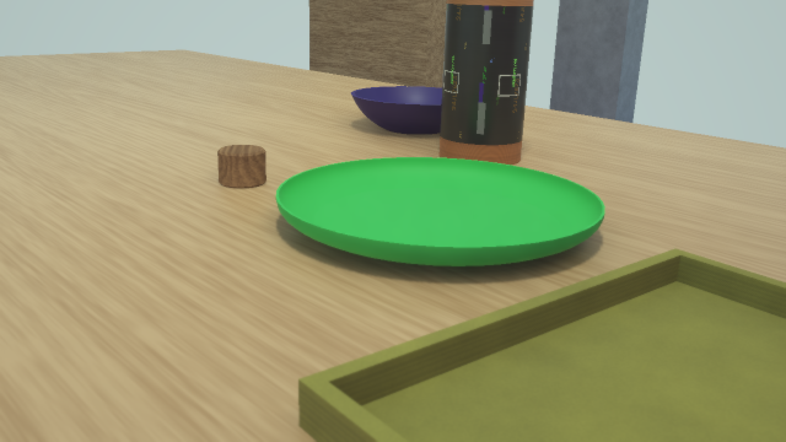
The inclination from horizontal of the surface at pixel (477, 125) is 90 degrees.
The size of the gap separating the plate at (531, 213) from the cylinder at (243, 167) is 3.9cm.
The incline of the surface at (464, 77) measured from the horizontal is 90 degrees.
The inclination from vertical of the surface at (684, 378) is 90 degrees.
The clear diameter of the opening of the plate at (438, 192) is 15.9cm.
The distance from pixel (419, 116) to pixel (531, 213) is 20.6cm.
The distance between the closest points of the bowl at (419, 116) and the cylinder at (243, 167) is 15.4cm.
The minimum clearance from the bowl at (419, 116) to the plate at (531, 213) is 13.0cm.
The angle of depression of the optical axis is 18 degrees.
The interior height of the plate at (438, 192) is 1.4cm.
